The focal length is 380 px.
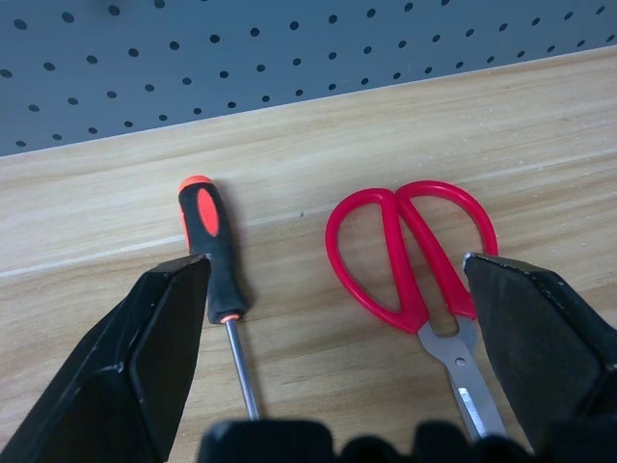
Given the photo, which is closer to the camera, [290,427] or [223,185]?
[290,427]

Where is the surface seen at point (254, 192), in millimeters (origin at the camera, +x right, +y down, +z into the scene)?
(-32, -25, 232)

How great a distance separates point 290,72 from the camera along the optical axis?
25.3 centimetres

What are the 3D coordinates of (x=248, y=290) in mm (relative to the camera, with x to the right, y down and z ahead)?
(-31, 30, 198)

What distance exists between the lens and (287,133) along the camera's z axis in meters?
0.256

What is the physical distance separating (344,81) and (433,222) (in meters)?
0.123

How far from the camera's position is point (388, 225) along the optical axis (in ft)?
0.674

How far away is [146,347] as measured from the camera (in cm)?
6.5

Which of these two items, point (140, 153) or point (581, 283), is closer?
point (581, 283)

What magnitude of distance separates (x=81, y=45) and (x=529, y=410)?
26.2 centimetres

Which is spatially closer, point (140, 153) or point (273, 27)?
point (273, 27)

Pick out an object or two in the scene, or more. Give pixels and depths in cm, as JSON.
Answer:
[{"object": "scissors", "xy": [415, 257], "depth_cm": 20.1}]

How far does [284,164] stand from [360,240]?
0.237 ft

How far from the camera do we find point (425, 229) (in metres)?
0.200

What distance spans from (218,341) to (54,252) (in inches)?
4.63

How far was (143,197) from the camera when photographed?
235 mm

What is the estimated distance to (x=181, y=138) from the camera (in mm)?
260

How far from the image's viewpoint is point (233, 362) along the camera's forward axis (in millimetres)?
179
